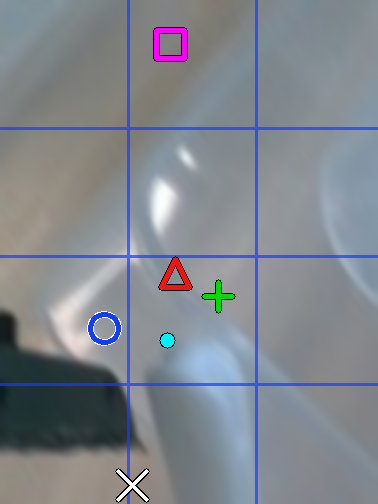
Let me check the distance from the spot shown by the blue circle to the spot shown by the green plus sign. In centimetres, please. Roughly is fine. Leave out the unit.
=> 4
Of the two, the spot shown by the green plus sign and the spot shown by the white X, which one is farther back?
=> spot shown by the green plus sign
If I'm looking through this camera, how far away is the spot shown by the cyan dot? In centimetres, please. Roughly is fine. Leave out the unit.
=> 24
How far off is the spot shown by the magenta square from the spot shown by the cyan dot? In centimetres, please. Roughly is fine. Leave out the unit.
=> 9
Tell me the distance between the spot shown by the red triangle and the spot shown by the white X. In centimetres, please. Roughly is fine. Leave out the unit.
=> 6
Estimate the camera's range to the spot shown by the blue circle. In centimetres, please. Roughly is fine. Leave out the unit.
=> 23
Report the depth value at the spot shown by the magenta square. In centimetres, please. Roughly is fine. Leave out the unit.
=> 28
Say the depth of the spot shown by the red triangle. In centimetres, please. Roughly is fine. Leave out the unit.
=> 25
